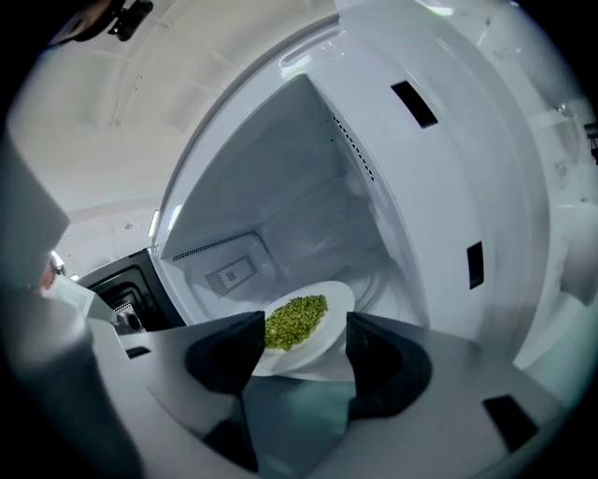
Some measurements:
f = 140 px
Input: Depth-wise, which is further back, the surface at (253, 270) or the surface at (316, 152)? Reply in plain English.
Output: The surface at (253, 270), it's more distant.
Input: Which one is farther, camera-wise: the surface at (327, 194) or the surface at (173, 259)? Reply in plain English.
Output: My answer is the surface at (327, 194).
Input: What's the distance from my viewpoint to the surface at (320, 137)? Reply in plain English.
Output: It's about 114 mm away.
